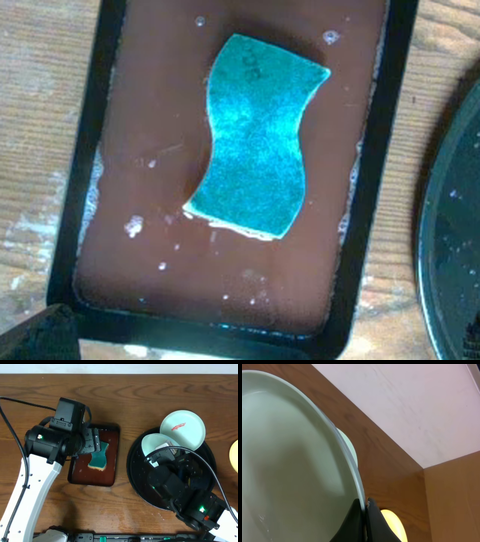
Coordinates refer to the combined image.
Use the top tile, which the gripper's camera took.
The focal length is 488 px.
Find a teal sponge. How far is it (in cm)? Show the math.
Pixel: (258, 136)
Endpoints: (236, 232), (274, 47)
Span in pixels = sqrt((274 - 236)^2 + (232 - 47)^2) = 189 px
True span: about 12.1 cm
Distance = focal length * true span / span in pixels = 488 * 12.1 / 189 = 31.2 cm
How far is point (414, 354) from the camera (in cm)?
35.8
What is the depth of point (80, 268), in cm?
31.5
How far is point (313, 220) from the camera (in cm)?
33.6
